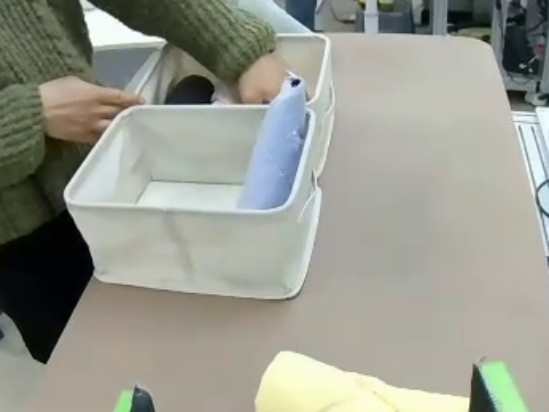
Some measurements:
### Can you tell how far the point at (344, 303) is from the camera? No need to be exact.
approx. 71 cm

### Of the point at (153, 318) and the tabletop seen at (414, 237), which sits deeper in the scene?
the tabletop seen at (414, 237)

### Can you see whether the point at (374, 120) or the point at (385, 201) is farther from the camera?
the point at (374, 120)

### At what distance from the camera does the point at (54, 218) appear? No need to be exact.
approx. 80 cm

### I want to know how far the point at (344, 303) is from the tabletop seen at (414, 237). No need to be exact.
approx. 17 cm

